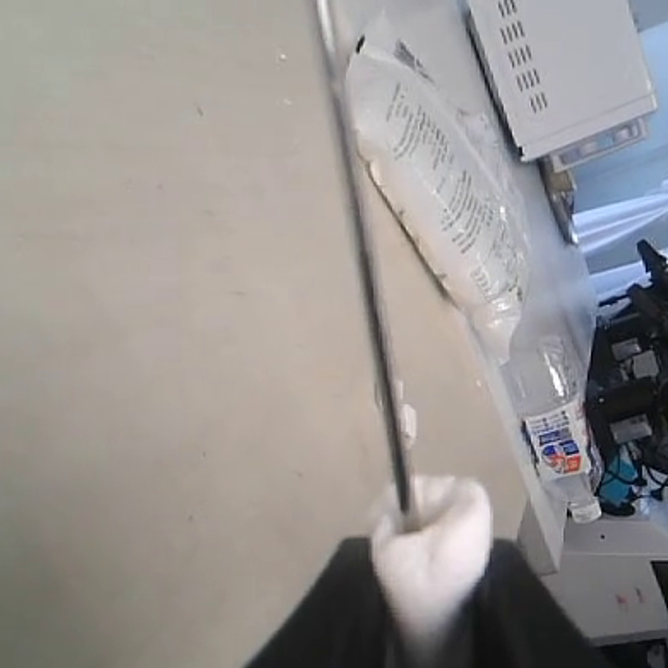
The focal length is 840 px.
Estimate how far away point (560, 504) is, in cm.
87.6
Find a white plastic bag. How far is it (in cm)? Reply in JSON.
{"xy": [434, 170], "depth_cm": 68.0}
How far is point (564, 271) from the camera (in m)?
1.655
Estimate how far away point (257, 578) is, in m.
0.347
